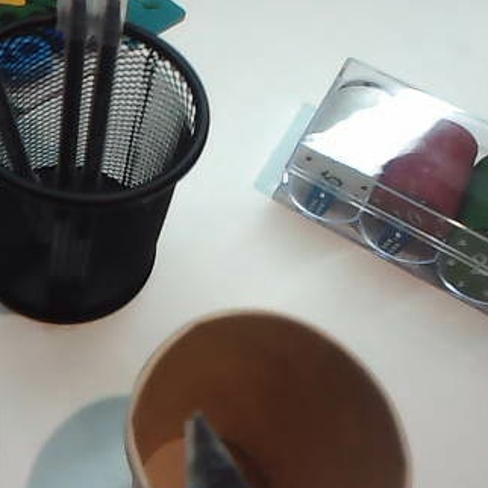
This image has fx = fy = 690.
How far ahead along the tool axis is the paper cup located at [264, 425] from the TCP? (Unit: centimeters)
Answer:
10
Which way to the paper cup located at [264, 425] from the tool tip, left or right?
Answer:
right
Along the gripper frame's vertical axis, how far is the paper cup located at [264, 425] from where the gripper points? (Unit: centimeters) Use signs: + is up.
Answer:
-12
